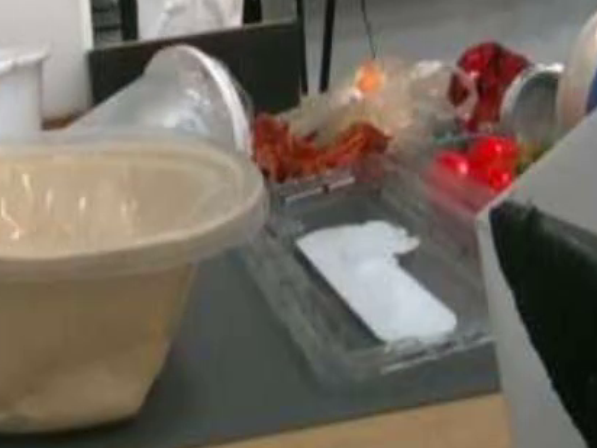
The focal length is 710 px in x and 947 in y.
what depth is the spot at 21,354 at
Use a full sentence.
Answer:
The distance from the camera to the spot at 21,354 is 21.9 cm.
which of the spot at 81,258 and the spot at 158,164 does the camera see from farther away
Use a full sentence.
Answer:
When the spot at 81,258 and the spot at 158,164 are compared by camera distance, the farther is the spot at 158,164.
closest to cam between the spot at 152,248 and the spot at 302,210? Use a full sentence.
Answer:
From the camera's viewpoint, the closer of the spot at 152,248 and the spot at 302,210 is the spot at 152,248.
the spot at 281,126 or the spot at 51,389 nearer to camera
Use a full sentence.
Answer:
In this photo, of the spot at 281,126 and the spot at 51,389, the one closer to the camera is the spot at 51,389.
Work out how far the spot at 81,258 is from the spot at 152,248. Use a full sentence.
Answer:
Going straight from the spot at 81,258 to the spot at 152,248 covers 2.1 cm.
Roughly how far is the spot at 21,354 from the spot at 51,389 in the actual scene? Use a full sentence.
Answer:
The estimated distance from the spot at 51,389 to the spot at 21,354 is 1.6 cm.
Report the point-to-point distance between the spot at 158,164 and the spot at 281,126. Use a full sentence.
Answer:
A straight line from the spot at 158,164 to the spot at 281,126 would be 27.9 cm long.
